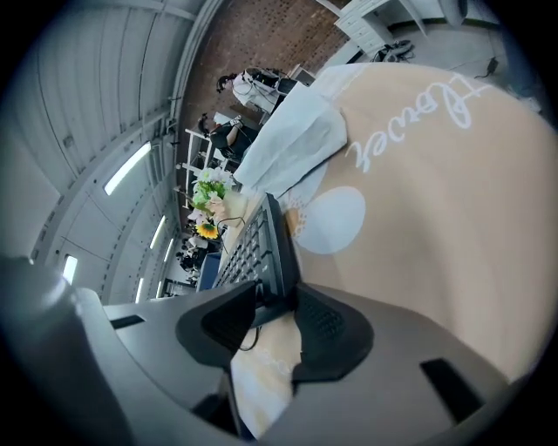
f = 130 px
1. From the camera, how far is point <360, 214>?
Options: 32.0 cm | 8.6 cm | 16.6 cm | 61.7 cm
8.6 cm
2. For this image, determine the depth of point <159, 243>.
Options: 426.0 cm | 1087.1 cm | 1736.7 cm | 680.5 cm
426.0 cm
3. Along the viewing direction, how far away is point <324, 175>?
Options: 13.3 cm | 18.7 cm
13.3 cm
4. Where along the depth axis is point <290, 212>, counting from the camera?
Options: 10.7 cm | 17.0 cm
17.0 cm
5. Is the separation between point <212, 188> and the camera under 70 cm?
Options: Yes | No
Yes
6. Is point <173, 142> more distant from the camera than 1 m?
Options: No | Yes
Yes
